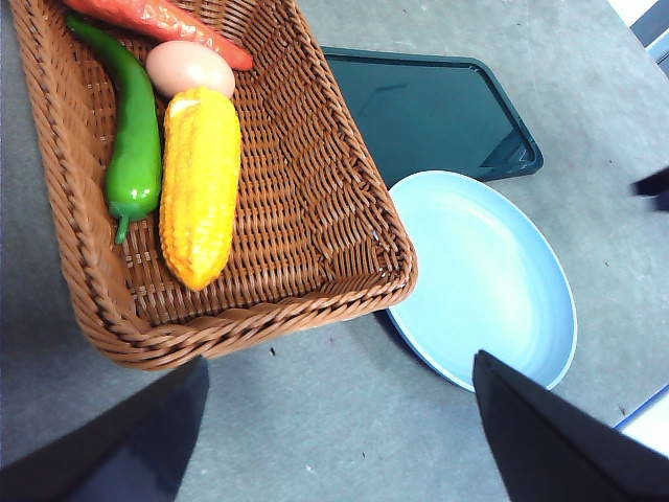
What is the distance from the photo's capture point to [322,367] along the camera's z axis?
1.040 feet

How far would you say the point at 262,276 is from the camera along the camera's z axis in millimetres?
321

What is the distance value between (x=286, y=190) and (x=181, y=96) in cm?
10.0

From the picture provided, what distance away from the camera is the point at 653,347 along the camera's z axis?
0.483m

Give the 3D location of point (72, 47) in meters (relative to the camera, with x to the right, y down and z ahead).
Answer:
(-0.186, -0.141, 0.328)

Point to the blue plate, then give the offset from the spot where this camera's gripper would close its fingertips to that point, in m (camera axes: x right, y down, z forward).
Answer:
(491,281), offset (0.132, -0.003, 0.300)

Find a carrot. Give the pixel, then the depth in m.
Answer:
(158,16), 0.329 m

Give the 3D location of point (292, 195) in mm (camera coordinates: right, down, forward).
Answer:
(-39, -43, 364)

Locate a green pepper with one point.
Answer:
(137, 137)

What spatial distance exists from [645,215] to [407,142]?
35.5cm

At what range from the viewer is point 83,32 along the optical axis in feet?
1.064

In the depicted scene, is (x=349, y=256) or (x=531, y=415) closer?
(x=531, y=415)

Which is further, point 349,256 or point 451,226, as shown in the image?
point 451,226

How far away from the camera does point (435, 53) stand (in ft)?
1.858

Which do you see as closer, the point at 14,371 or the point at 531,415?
the point at 531,415

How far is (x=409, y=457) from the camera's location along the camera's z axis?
12.37 inches

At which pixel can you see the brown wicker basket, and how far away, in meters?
(313, 156), 0.360 meters

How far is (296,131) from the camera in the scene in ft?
1.222

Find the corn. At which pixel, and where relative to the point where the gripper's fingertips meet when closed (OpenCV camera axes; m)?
(201, 183), offset (-0.082, -0.069, 0.149)

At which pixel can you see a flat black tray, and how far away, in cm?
[430, 105], 51.0 cm

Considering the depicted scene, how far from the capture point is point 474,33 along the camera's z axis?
2.077 feet

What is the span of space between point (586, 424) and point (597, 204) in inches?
21.81

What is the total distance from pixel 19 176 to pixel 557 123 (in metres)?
0.588
